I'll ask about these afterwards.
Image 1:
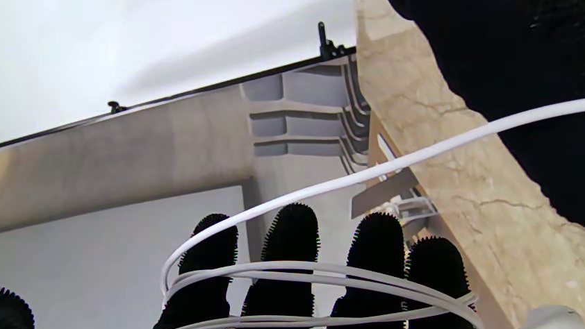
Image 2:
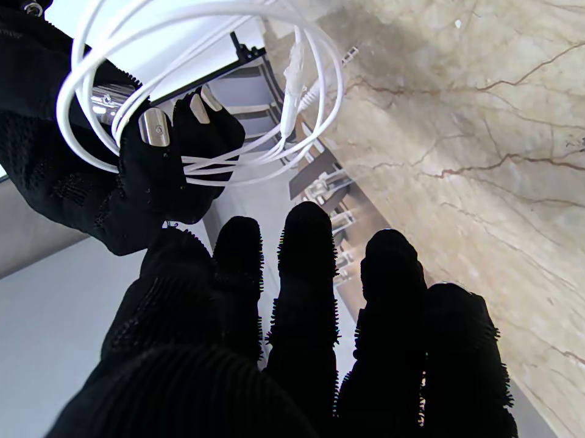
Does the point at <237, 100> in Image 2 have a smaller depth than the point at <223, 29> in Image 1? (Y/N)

Y.

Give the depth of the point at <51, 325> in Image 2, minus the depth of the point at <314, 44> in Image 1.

-94.8cm.

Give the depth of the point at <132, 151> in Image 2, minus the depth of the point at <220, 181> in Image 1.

-67.6cm.

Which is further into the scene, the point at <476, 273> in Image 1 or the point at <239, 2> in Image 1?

The point at <239, 2> in Image 1.

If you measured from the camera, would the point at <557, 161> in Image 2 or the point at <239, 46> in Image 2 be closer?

The point at <557, 161> in Image 2.

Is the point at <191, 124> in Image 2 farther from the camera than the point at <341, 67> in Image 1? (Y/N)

N.

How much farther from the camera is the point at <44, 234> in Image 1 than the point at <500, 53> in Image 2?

51.9cm.

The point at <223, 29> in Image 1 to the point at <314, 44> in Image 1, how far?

~37.2cm.

